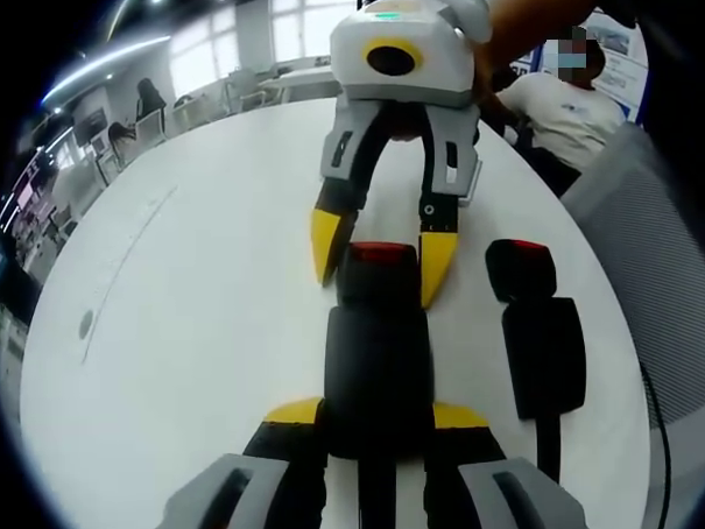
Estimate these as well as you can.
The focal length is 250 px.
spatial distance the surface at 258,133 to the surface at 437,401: 508 millimetres
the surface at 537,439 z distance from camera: 87 millimetres
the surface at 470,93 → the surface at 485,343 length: 156 millimetres
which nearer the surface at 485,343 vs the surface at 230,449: the surface at 230,449
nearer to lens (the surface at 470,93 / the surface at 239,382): the surface at 470,93
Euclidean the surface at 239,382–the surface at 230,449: 44 millimetres
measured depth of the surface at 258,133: 414 millimetres
